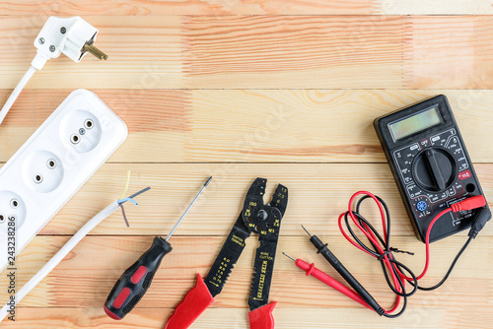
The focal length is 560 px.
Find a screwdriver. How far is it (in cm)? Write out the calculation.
Location: (141, 273)
Endpoints: (109, 316), (211, 176)
Apparent span = √((211 − 109)² + (316 − 176)²) = 173 px
True span ≈ 15.9 cm
Depth = focal length × true span / apparent span = 560 × 15.9 / 173 = 51.5 cm
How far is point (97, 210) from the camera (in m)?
0.54
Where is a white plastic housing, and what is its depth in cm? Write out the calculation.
Location: (63, 38)
Endpoints: (32, 63), (94, 27)
Apparent span = √((94 − 32)² + (63 − 27)²) = 72 px
True span ≈ 6.6 cm
Depth = focal length × true span / apparent span = 560 × 6.6 / 72 = 51.3 cm
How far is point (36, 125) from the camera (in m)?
0.54
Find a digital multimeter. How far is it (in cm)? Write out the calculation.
Location: (429, 165)
Endpoints: (413, 104), (449, 234)
Apparent span = √((449 − 413)² + (234 − 104)²) = 135 px
True span ≈ 12.6 cm
Depth = focal length × true span / apparent span = 560 × 12.6 / 135 = 52.3 cm
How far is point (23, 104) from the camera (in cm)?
53.9
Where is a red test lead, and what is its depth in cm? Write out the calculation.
Location: (327, 280)
Endpoints: (283, 252), (372, 308)
Apparent span = √((372 − 283)² + (308 − 252)²) = 105 px
True span ≈ 9.9 cm
Depth = focal length × true span / apparent span = 560 × 9.9 / 105 = 52.8 cm
